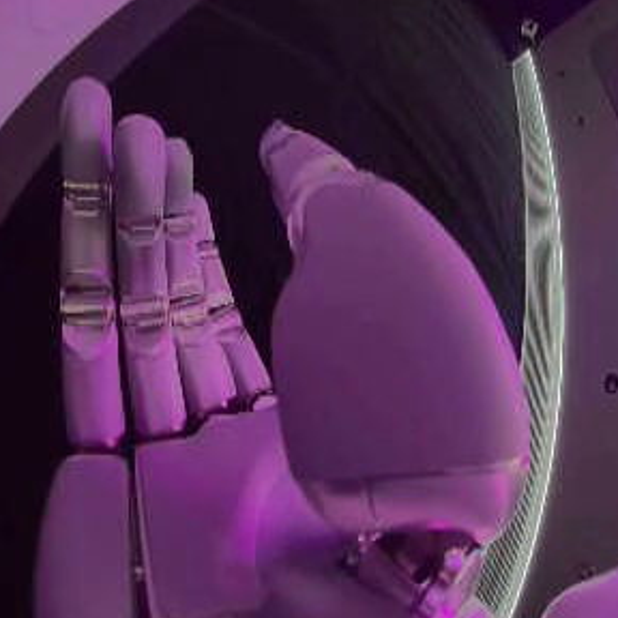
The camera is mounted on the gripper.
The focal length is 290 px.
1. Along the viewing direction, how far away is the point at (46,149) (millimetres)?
176 mm
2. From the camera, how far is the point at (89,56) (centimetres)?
16.5 cm
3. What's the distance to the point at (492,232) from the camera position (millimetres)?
1279 mm
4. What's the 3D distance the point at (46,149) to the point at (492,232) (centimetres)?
162.0 cm
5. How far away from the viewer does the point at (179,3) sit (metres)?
0.237 m
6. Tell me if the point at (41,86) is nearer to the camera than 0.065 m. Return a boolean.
false
